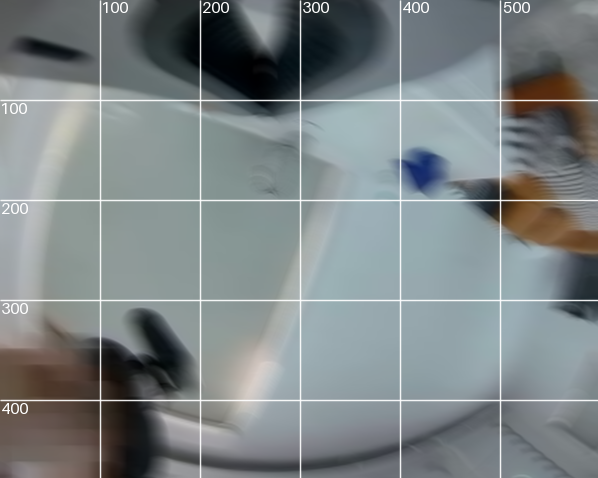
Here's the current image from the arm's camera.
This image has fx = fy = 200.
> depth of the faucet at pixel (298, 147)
Somewhere near 66.3cm.
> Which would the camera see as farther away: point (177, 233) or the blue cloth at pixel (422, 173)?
Point (177, 233) sits farther back.
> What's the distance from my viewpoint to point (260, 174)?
Its depth is about 58.0cm.
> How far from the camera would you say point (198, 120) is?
Roughly 76.9cm.
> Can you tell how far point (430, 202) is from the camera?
Close to 95.2cm.
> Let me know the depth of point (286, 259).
The depth is 97.8cm.
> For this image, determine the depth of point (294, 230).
Point (294, 230) sits about 96.3cm away.
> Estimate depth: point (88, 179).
About 67.7cm.
